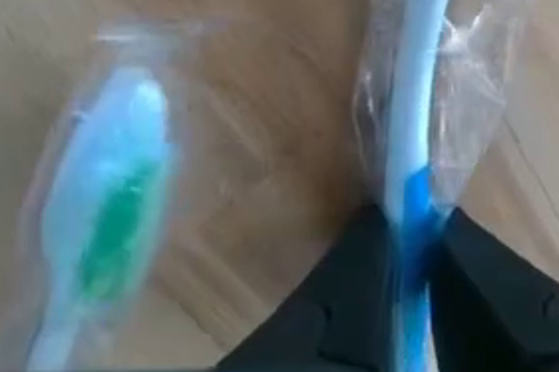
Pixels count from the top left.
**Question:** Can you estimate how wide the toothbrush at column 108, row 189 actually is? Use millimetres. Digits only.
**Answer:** 16

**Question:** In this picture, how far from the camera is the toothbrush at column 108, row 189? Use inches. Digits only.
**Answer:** 3.5

